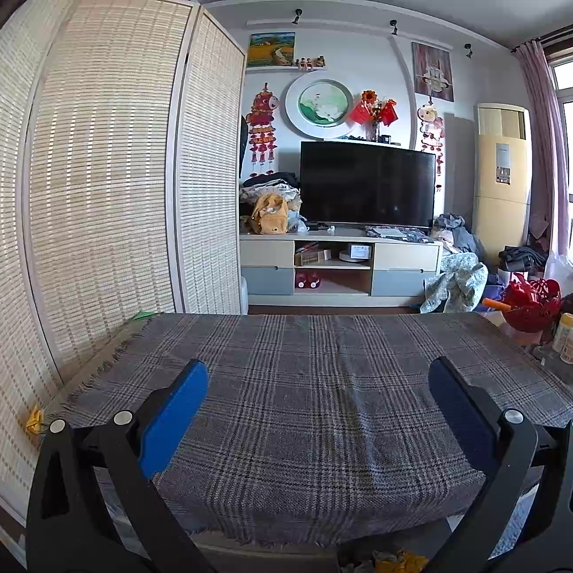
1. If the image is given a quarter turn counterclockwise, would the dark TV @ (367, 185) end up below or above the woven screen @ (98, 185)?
above
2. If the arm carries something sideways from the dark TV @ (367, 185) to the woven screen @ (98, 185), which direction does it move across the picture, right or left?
left
